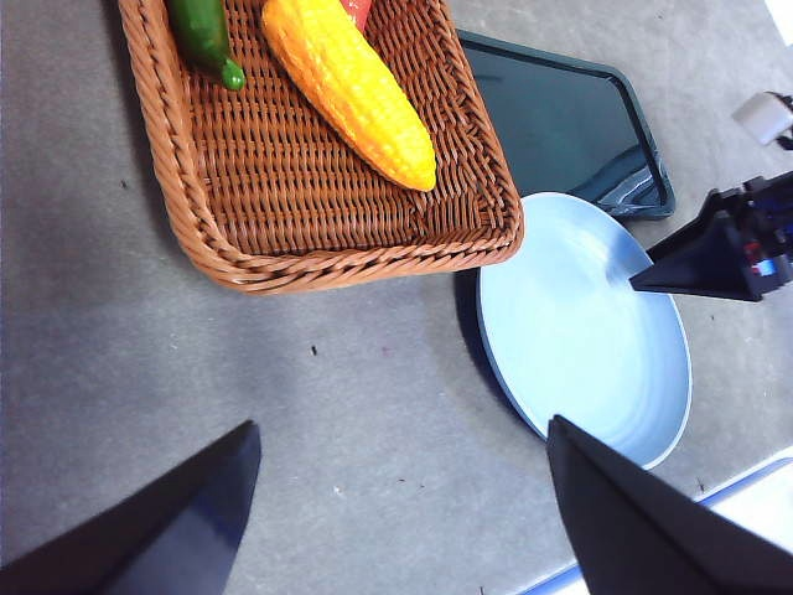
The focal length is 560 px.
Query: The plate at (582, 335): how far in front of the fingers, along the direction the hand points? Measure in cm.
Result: 27.6cm
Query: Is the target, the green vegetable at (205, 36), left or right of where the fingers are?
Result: left
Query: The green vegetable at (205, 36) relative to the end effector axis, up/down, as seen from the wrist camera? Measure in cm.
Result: 9.5cm up
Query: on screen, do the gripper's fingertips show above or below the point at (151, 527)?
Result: above
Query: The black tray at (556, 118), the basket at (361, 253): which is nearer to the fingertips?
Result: the basket
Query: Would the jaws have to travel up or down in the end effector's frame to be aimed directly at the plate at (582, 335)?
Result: down
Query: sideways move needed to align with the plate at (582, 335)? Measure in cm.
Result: 13.0cm right
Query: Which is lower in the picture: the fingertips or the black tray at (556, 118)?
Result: the fingertips
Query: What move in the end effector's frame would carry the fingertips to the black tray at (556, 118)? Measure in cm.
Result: 13.1cm right, 4.6cm up, 41.3cm forward
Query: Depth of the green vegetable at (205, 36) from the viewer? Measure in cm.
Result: 28.5cm
